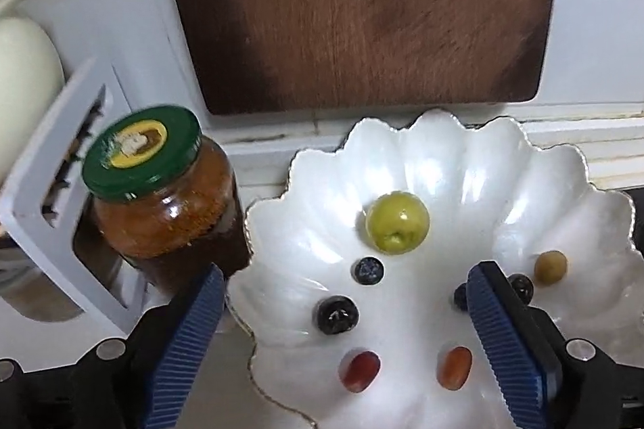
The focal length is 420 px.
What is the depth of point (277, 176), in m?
0.393
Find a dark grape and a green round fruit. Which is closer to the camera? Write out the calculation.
Dark grape: pixel (337, 315), depth ≈ 26.4 cm
Green round fruit: pixel (398, 222), depth ≈ 29.5 cm
Comparison: 26.4 < 29.5
Closer: dark grape
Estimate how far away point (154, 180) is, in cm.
21.3
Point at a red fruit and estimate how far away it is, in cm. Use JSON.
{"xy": [362, 371], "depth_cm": 23.7}
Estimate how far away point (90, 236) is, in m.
0.250
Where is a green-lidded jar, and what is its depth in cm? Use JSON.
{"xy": [161, 200], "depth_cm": 22.6}
